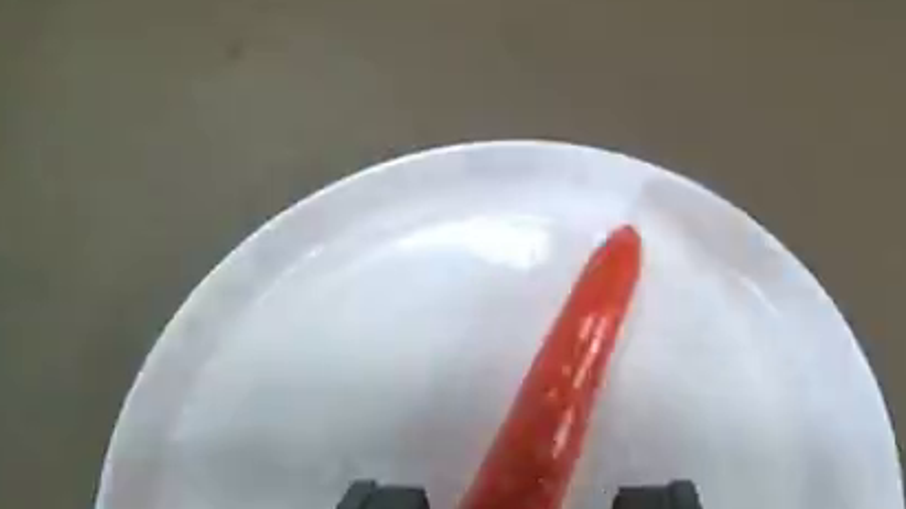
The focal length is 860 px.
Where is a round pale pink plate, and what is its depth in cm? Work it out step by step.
Position in the image: (358, 344)
Edge pixels: (127, 403), (880, 396)
Size in the image = √((880 - 127)² + (403 - 396)²) = 753 px
Actual size ≈ 17.5 cm
Depth = focal length × actual size / size in the image = 860 × 17.5 / 753 = 20.0 cm
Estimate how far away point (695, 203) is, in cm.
21.0
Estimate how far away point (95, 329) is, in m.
0.204
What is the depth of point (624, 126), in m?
0.224
